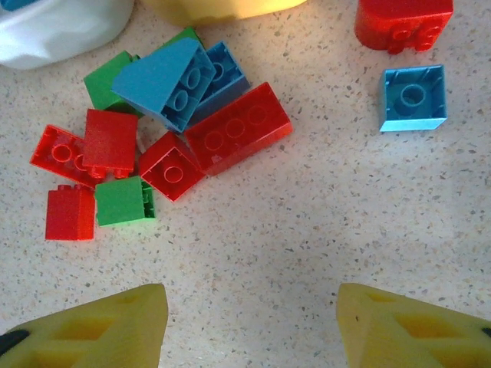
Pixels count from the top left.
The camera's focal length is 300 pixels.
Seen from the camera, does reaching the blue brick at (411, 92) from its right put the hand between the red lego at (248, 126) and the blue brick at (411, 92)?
no
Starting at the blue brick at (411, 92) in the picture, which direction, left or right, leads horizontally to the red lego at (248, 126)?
left
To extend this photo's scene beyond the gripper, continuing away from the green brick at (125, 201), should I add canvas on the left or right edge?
right
